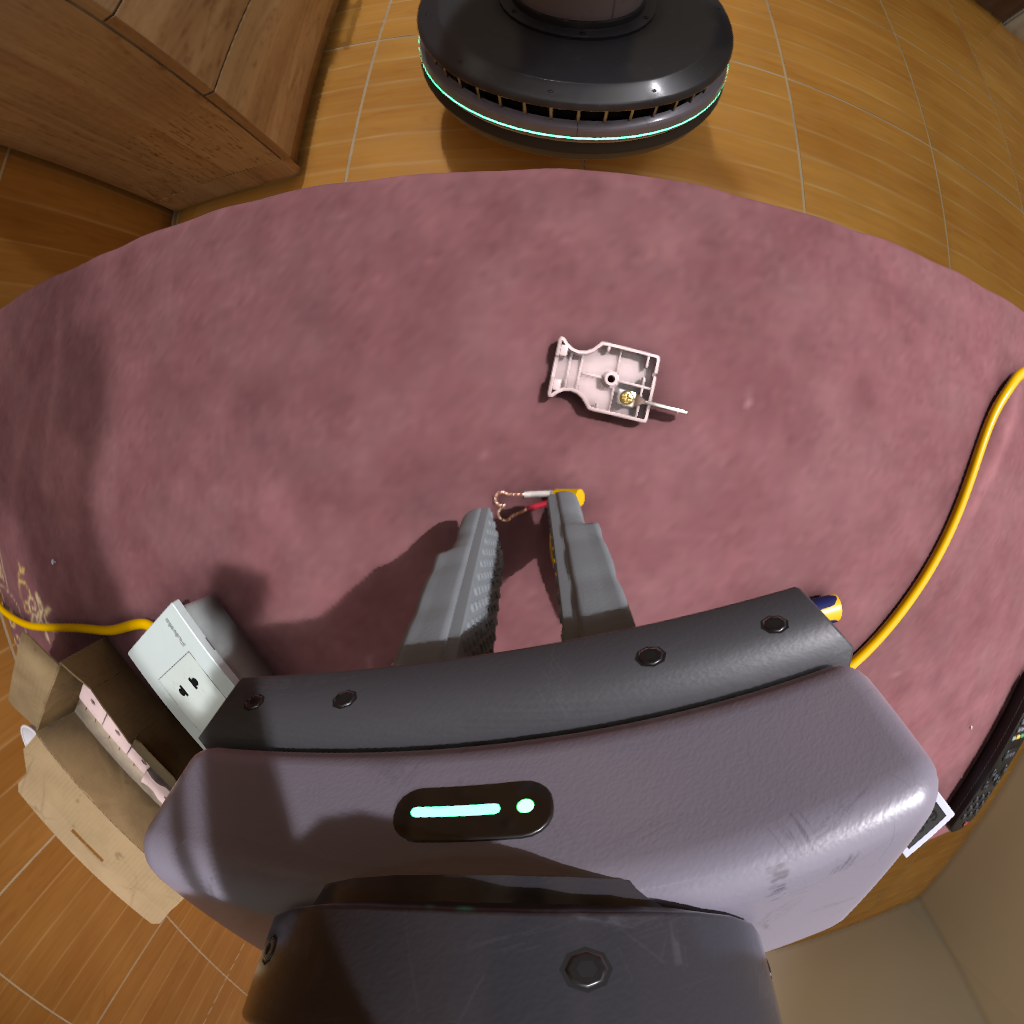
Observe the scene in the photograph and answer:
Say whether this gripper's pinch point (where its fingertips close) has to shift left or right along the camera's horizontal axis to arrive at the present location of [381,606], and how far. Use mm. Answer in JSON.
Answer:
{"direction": "left", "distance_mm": 71}

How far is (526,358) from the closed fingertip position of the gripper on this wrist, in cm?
7.4

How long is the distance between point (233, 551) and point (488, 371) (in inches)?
6.65

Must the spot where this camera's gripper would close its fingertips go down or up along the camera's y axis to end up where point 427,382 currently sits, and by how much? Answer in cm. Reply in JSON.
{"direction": "up", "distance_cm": 6.4}

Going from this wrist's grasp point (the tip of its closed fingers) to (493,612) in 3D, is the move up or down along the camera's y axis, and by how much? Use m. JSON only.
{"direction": "down", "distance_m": 0.025}

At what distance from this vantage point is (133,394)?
0.683ft

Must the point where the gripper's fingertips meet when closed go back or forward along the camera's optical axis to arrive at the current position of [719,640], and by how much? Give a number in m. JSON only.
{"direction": "back", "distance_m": 0.122}

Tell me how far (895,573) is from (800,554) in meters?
0.077

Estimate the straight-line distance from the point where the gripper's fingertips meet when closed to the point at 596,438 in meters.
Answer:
0.052

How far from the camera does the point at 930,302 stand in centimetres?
16.7

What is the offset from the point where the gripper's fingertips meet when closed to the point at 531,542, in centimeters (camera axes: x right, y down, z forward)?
(0.4, 0.8, 2.7)

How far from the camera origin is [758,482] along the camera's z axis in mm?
199

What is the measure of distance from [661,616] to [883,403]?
0.166 meters

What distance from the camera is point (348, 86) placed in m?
0.575

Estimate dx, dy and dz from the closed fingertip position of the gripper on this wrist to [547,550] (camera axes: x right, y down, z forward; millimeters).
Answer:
(11, 11, 27)

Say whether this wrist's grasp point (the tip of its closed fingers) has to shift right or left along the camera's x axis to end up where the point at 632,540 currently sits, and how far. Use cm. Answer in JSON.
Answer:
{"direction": "right", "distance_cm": 5.1}

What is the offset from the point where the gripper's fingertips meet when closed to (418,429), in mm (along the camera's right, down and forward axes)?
(-47, -44, 18)

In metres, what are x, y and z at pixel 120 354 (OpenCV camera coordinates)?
(-0.243, -0.098, 0.203)

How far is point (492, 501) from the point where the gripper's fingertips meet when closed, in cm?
2.9

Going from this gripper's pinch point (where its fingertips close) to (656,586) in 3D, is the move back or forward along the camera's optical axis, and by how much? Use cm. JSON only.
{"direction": "forward", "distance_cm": 2.8}
